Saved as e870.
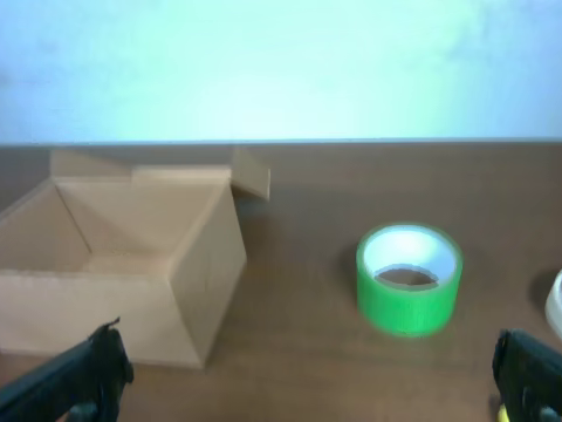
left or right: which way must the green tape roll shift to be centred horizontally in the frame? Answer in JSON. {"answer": "left"}
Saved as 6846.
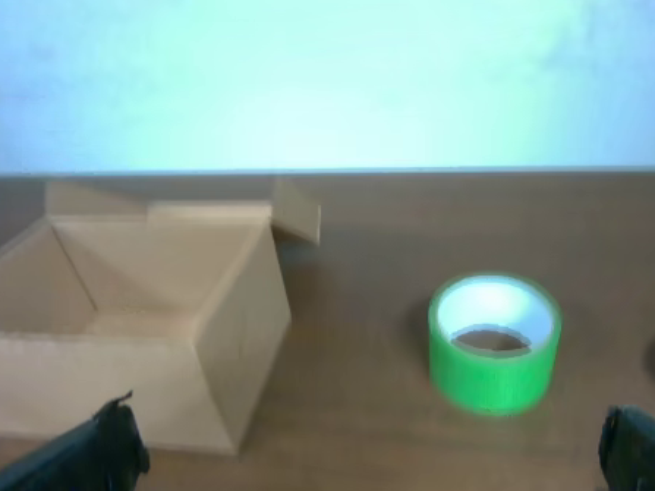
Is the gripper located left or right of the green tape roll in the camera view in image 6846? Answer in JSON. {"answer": "left"}
